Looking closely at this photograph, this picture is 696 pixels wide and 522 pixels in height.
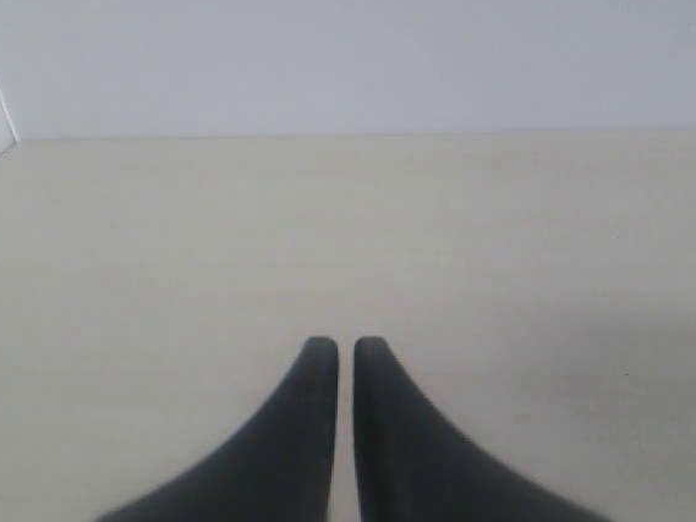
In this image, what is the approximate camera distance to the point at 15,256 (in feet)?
1.68

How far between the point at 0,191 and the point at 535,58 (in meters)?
0.56

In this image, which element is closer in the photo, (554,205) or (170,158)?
(554,205)

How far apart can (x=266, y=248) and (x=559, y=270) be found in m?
0.23

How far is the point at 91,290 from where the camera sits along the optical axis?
46.6 cm

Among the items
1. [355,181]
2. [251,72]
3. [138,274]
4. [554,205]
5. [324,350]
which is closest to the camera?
[324,350]

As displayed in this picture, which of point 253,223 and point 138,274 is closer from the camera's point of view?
point 138,274

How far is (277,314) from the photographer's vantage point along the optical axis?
0.43 metres

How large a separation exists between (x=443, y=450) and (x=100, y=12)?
67.0 cm

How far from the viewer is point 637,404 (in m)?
0.35

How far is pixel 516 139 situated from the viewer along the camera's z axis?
0.66 metres

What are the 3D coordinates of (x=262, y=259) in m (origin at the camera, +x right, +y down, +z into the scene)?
(-0.069, -0.001, 0.489)

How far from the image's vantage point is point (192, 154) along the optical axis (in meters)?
0.67

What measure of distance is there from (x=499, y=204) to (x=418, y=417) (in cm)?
47.7

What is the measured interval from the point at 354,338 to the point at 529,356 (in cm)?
11.2

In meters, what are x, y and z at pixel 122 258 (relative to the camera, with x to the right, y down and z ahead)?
(-0.186, -0.002, 0.502)

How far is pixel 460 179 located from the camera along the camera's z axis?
58.7cm

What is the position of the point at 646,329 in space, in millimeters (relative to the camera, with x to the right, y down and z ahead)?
(194, 44, 396)

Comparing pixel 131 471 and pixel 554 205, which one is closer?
pixel 131 471

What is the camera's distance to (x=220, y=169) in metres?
0.64

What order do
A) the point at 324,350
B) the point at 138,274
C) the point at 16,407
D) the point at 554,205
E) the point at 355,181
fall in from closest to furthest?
the point at 324,350 < the point at 16,407 < the point at 138,274 < the point at 554,205 < the point at 355,181

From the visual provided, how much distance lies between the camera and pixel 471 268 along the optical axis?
461mm

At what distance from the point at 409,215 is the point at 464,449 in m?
0.46
